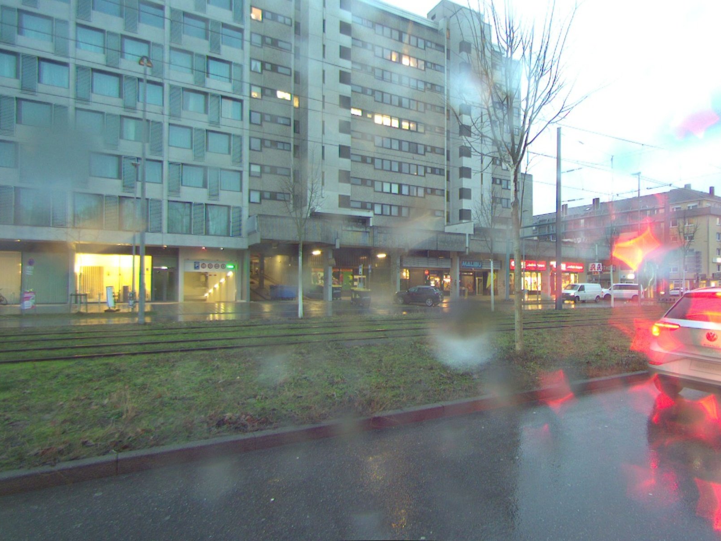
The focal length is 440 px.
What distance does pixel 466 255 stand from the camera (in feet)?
157

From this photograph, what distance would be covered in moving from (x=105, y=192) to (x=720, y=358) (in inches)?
1422

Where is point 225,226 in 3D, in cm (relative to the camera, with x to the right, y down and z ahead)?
(-1136, -362, 3845)

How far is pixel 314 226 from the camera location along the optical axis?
3640 cm

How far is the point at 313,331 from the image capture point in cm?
1071

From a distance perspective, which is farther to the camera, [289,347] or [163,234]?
[163,234]

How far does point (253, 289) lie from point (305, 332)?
121 ft

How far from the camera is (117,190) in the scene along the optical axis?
33031 mm

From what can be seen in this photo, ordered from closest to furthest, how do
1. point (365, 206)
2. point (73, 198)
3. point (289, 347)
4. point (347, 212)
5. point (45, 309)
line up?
point (289, 347) → point (45, 309) → point (73, 198) → point (347, 212) → point (365, 206)

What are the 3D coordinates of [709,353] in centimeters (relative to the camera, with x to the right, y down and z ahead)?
(395, 90, 476)

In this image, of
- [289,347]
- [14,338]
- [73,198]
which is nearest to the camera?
[289,347]

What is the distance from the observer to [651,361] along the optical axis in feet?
17.3

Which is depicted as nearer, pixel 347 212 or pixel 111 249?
pixel 111 249

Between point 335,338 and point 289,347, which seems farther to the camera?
point 335,338

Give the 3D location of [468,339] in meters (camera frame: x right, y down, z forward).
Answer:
(2.37, 1.45, 9.53)

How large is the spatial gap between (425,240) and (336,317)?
96.1ft

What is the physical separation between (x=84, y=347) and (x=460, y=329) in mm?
8086

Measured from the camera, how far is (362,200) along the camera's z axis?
180ft

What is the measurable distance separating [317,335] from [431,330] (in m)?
2.82

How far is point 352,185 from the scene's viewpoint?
5447cm

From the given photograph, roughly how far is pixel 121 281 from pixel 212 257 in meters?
6.77

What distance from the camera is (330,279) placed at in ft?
153

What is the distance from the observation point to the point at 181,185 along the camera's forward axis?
114 feet
